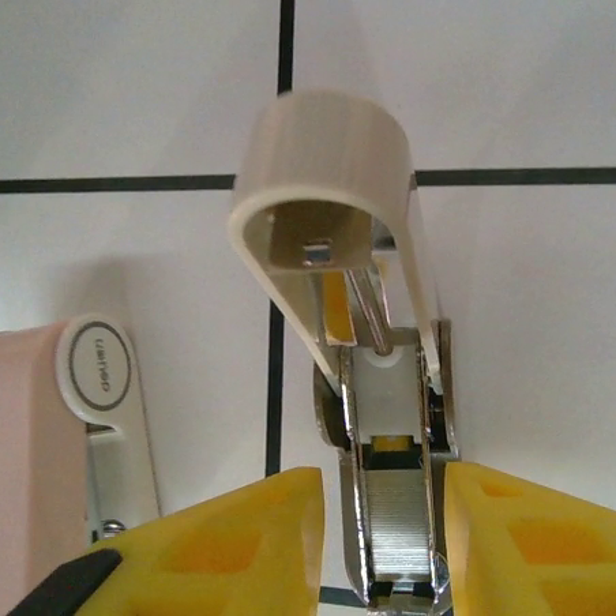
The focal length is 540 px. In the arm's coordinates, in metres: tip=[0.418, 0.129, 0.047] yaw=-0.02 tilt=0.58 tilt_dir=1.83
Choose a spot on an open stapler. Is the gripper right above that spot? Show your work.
Open stapler: at (331, 181)
Where the gripper would land: (395, 472)
Gap right in the image ≈ 0.003 m
Gap up in the image ≈ 0.041 m
Image right, in the arm's axes = (cos(yaw), sin(yaw)) = (cos(-0.02), sin(-0.02)) = (1.000, -0.020)
Image up, in the arm's axes = (-sin(yaw), cos(yaw)) = (0.020, 1.000)
Move = gap right × image right + gap up × image up = 0.003 × (1.000, -0.020) + 0.041 × (0.020, 1.000) = (0.004, 0.041) m
Target = tip + move = (0.418, 0.129) + (0.004, 0.041) = (0.422, 0.170) m
Distance to move = √(0.004² + 0.041²) = 0.041 m
Lined up (within 0.02 m)? 0.041 ≥ 0.02, so no
